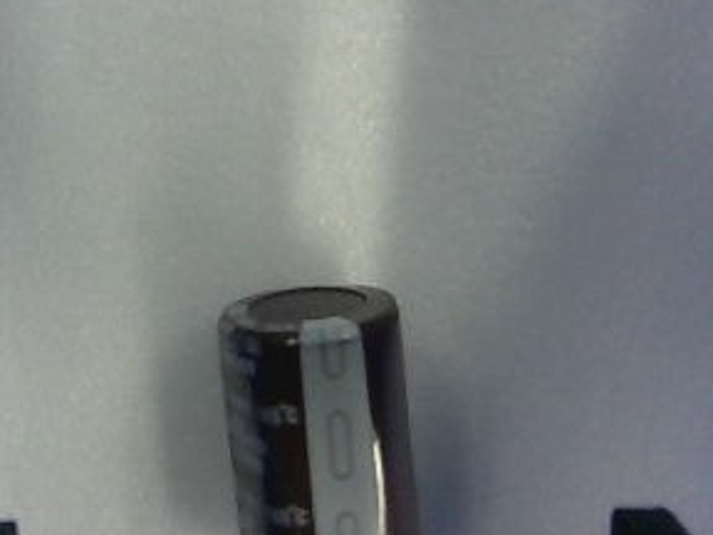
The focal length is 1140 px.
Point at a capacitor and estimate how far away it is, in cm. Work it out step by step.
Location: (313, 360)
Edges: (234, 474), (409, 457)
Apparent size = sqrt((409 - 234)^2 + (474 - 457)^2) = 176 px
Real size: about 2.9 cm
Depth = focal length * real size / apparent size = 1140 * 2.9 / 176 = 18.8 cm
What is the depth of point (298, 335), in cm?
18.0
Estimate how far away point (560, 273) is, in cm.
20.9
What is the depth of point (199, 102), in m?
0.20
